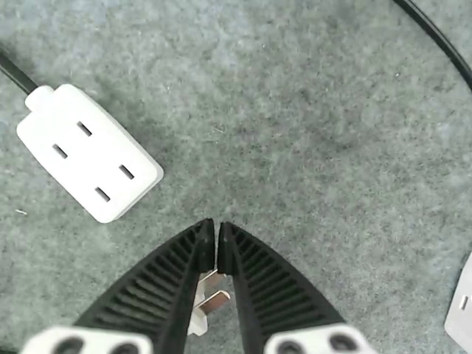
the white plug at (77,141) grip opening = 30 mm.
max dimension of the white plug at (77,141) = 56 mm.
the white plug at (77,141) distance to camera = 126 mm.
